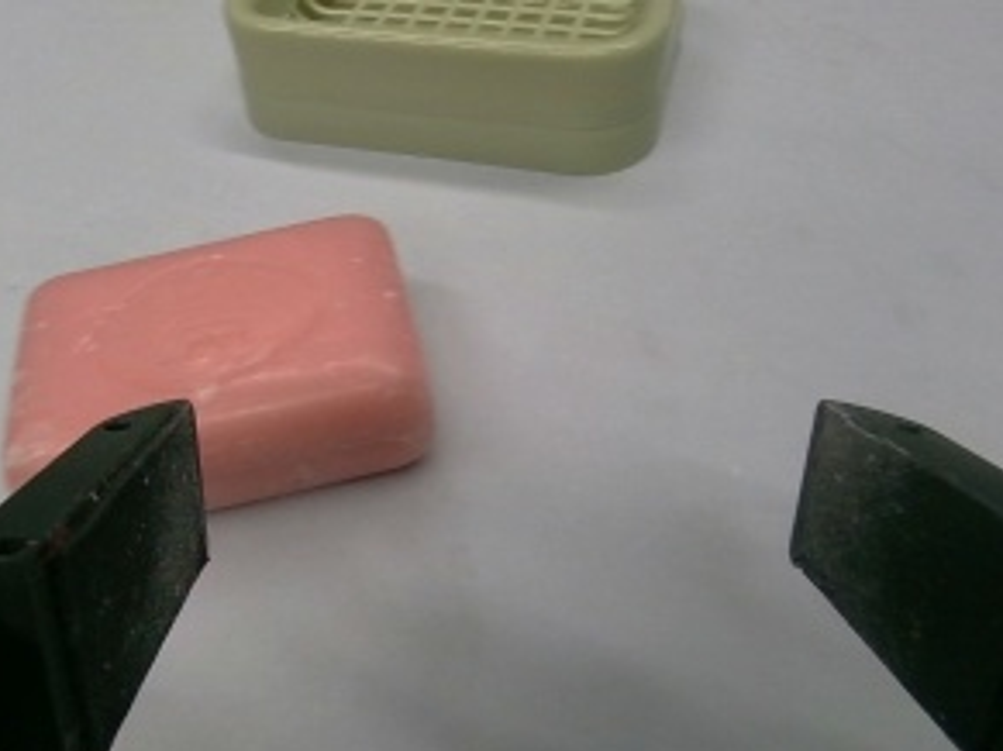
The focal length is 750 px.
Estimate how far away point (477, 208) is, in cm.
19.5
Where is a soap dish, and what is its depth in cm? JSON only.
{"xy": [460, 67], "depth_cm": 18.6}
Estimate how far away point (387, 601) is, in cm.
13.5
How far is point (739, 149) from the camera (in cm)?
19.9
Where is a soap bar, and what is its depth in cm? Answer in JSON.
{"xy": [222, 359], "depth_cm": 13.4}
